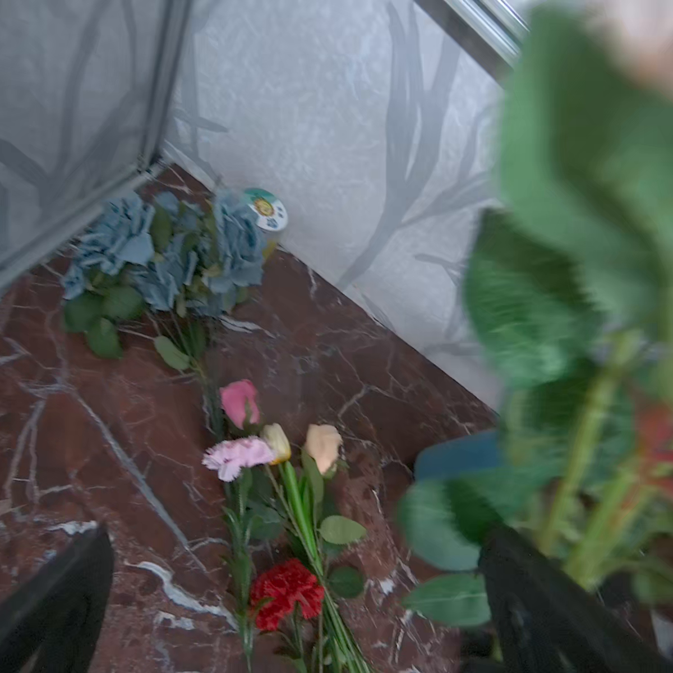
Centering the tool tip on the pink flower at (236, 454) calls for a sideways translation of 59mm left.
In the gripper's forward direction, the gap from the tips to the pink flower at (236, 454) measures 223mm.
